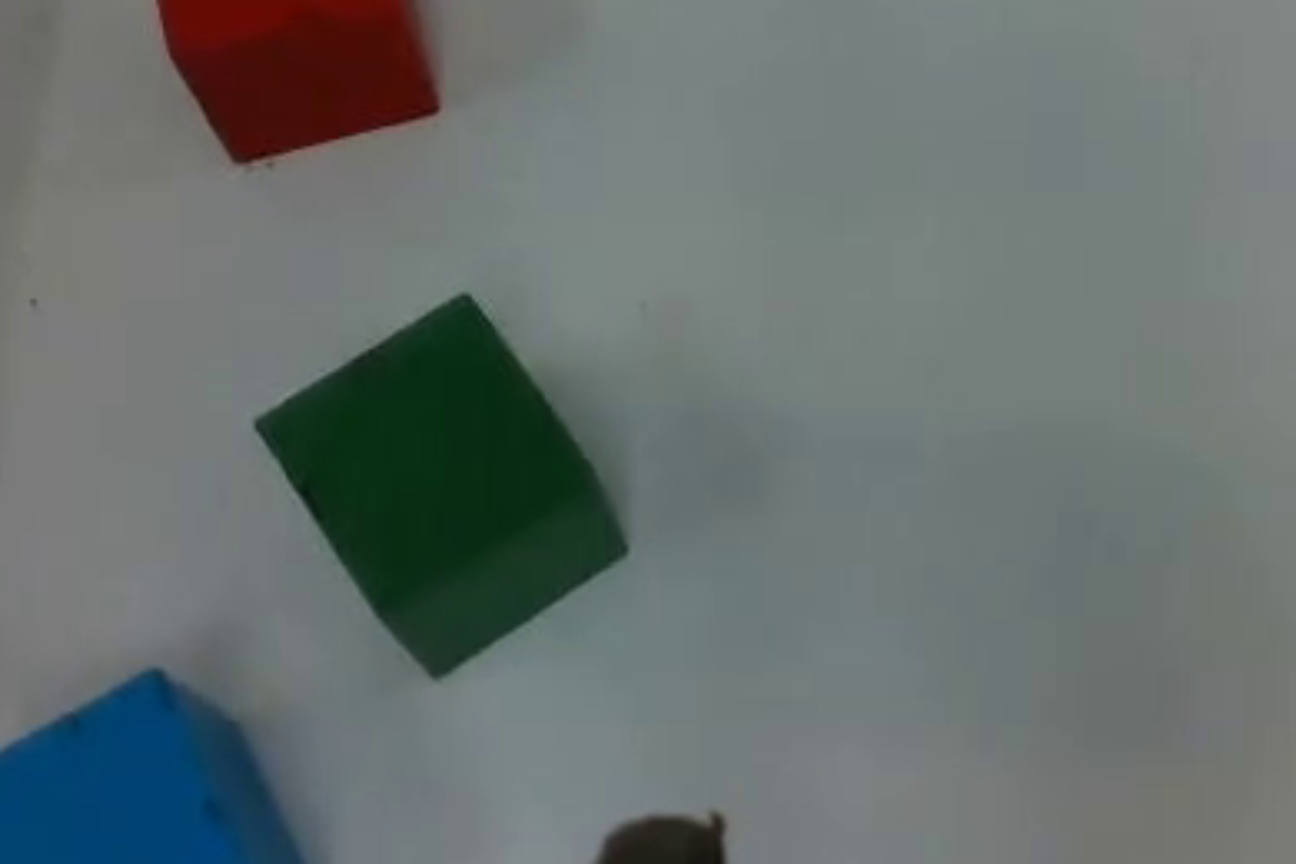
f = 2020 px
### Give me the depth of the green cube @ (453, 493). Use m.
0.386 m

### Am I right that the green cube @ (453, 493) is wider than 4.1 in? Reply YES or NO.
NO

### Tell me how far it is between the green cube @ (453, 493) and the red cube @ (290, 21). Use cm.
11.4 cm

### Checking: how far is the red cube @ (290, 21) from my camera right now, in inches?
16.9 in

